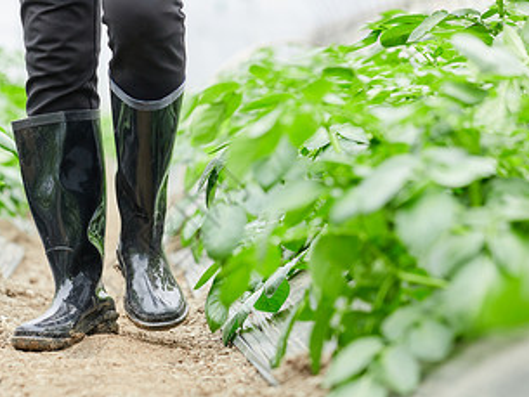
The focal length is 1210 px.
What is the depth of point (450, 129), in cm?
135.7
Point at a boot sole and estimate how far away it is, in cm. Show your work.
Pixel: (75, 337)
Edges: (16, 349), (117, 318)
Apparent span = sqrt((117 - 16)**2 + (349 - 318)**2) = 106 px
Physical span ~ 17.2 cm
Depth = focal length * physical span / apparent span = 1210 * 17.2 / 106 = 196.3 cm
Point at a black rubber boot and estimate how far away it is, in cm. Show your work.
Pixel: (66, 226)
Edges: (61, 113), (71, 344)
Apparent span = sqrt((71 - 61)**2 + (344 - 113)**2) = 231 px
Physical span ~ 36.9 cm
Depth = focal length * physical span / apparent span = 1210 * 36.9 / 231 = 193.3 cm
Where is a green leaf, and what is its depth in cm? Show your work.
Pixel: (375, 188)
Edges: (333, 219), (417, 158)
Apparent span = sqrt((417 - 333)**2 + (219 - 158)**2) = 104 px
Physical span ~ 10.8 cm
Depth = focal length * physical span / apparent span = 1210 * 10.8 / 104 = 125.7 cm
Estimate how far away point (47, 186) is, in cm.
192.9
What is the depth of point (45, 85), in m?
1.89
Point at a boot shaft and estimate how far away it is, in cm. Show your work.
Pixel: (143, 169)
Edges: (141, 247), (144, 111)
Apparent span = sqrt((144 - 141)**2 + (247 - 111)**2) = 136 px
Physical span ~ 21.9 cm
Depth = focal length * physical span / apparent span = 1210 * 21.9 / 136 = 194.8 cm
